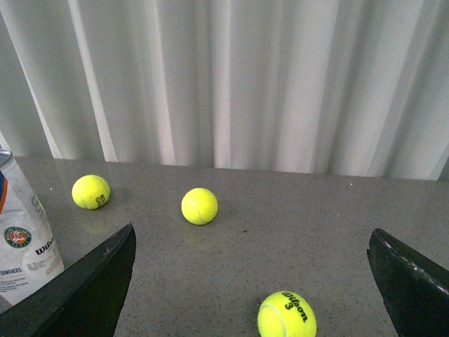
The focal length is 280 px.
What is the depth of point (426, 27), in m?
0.539
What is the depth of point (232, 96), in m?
0.616
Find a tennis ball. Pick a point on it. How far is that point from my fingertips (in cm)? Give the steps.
Where the fingertips would meet: at (246, 234), depth ~ 10.0 cm
Tennis ball: at (287, 316), depth ~ 30.6 cm
Ahead = object depth - fingertip depth = 30.6 - 10.0 = 20.6 cm
Right of the fingertips ~ 6.1 cm
Down from the fingertips ~ 13.7 cm
Distance = sqrt(ahead**2 + right**2 + down**2) = sqrt(20.6**2 + 6.1**2 + 13.7**2) = 25.5 cm
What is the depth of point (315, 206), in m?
0.586
